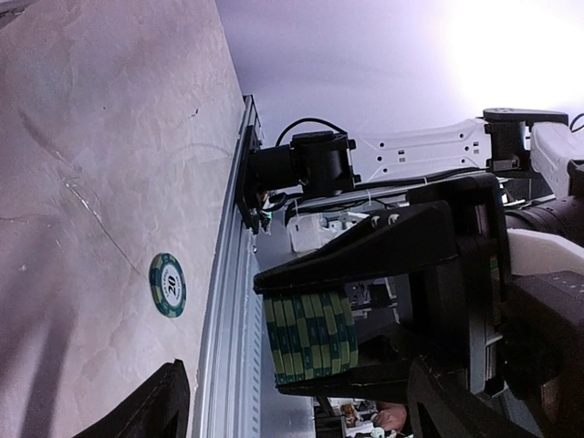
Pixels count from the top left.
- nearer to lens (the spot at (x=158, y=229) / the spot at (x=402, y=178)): spot at (x=158, y=229)
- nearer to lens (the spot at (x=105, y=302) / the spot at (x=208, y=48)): spot at (x=105, y=302)
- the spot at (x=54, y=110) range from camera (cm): 10.5
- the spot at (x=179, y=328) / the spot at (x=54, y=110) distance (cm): 14.5
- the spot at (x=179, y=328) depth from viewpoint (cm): 18.9
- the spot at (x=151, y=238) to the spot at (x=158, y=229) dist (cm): 1.2
